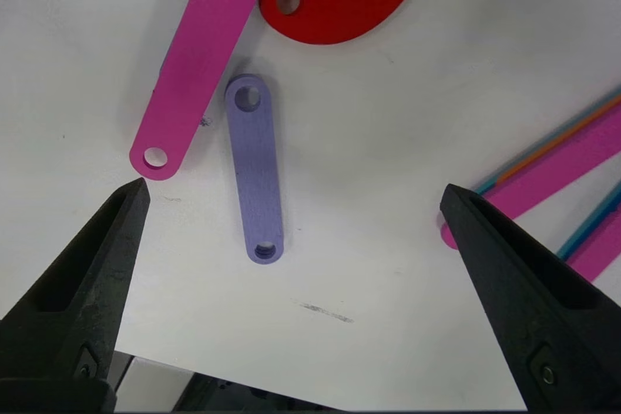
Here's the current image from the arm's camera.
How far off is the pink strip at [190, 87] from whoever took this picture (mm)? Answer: 137 millimeters.
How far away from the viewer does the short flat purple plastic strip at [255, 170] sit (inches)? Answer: 6.3 inches.
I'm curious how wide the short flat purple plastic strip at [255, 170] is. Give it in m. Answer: 0.018 meters.
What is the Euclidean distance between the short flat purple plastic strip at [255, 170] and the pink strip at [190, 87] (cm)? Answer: 4.3 centimeters.
